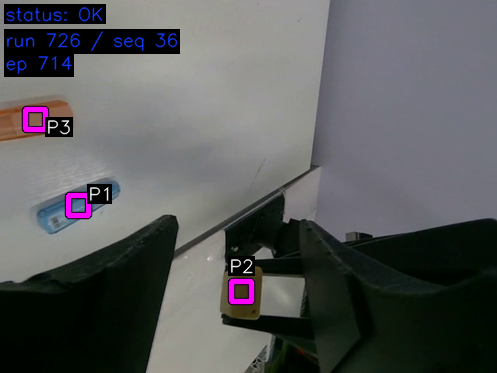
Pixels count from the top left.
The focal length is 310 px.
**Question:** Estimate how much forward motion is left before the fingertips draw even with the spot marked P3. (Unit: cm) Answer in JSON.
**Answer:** {"value_cm": 12.6}

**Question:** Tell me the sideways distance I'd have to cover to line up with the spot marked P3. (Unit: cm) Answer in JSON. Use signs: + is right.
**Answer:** {"right_cm": -17.7}

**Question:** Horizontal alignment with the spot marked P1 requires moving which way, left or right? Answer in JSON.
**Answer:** {"value": "left"}

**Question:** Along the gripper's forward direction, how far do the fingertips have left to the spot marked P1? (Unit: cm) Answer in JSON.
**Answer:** {"value_cm": 10.0}

